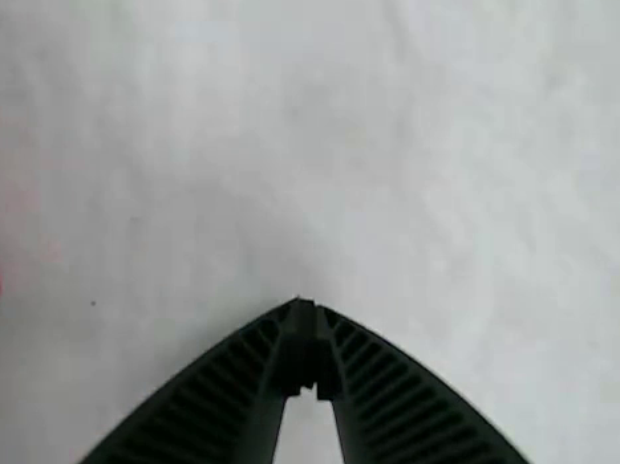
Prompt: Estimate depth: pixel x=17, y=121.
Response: About 13.1 cm

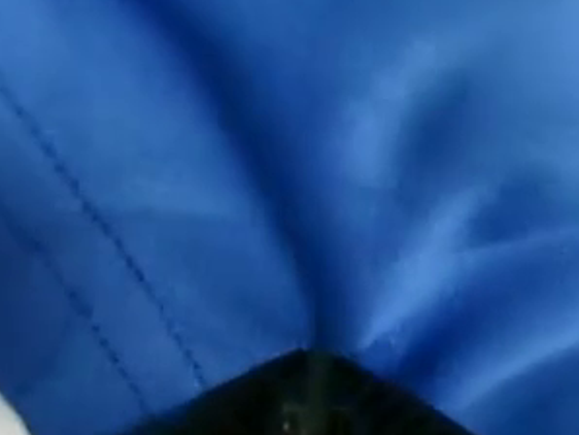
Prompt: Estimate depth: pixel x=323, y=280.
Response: About 11.5 cm

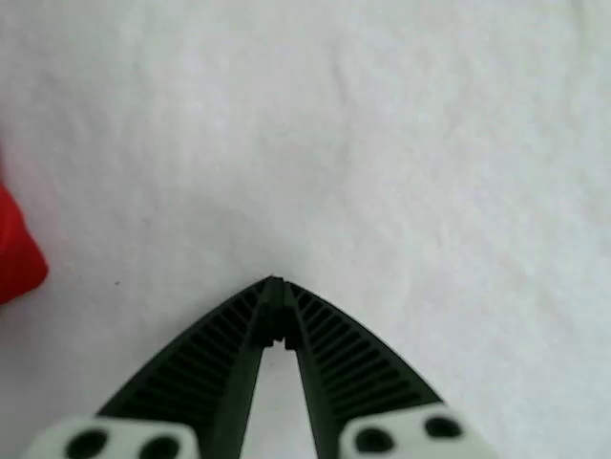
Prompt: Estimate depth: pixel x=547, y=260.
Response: About 12.1 cm

